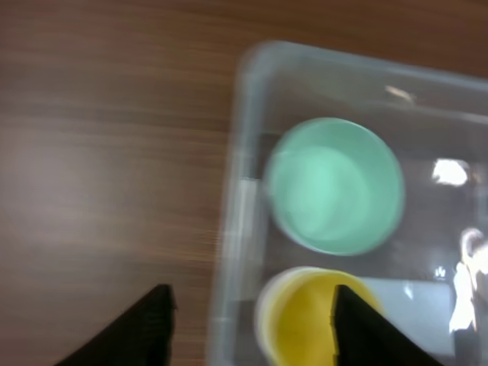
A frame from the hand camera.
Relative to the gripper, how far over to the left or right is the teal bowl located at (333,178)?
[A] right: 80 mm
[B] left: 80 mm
A
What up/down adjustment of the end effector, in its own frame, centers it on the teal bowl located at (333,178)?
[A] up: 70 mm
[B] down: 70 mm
B
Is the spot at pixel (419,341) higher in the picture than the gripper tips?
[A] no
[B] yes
A
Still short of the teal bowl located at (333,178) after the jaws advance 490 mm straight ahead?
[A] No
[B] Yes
A
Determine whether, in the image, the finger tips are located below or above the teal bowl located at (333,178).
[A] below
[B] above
A
